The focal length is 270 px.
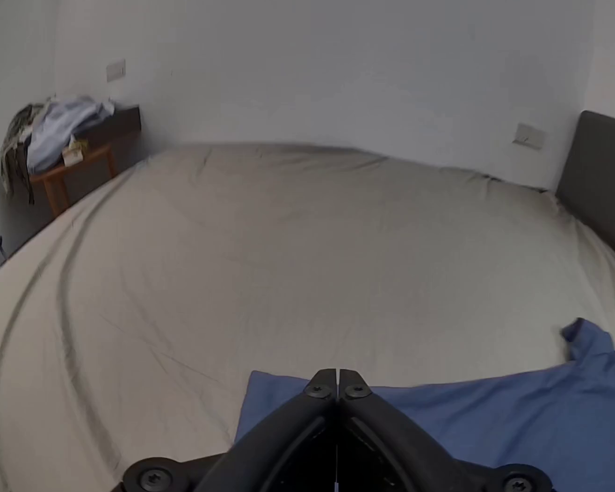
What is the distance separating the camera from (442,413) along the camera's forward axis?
0.785 feet

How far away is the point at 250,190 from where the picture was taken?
73.6 centimetres

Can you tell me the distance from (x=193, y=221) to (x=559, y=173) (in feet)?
5.20

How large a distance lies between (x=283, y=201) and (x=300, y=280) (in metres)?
0.30

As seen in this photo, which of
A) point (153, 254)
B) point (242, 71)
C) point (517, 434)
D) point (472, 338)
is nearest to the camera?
point (517, 434)

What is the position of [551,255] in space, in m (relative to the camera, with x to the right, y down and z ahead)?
(0.641, 0.021, 0.503)

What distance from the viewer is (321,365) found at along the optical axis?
0.30m

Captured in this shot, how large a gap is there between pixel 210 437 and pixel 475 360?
1.136ft

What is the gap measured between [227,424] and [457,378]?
0.28 m

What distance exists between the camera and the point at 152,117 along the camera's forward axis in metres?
1.20

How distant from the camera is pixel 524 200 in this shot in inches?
32.22

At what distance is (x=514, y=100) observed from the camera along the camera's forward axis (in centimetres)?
81.3

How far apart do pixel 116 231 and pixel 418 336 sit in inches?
26.72

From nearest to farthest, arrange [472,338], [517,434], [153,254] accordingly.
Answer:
[517,434] → [472,338] → [153,254]

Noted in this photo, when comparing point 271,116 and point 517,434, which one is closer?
point 517,434

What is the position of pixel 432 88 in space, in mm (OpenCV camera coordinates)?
(499, -666, 901)

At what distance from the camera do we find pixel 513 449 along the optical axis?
0.594 feet

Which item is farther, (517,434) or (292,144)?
(292,144)

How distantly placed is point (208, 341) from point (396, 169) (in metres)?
0.88

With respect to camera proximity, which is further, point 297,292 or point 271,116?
point 271,116

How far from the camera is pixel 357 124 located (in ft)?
3.48

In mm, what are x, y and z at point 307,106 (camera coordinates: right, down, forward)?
(-11, -604, 1061)

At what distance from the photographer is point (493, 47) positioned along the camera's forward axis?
71.9 centimetres
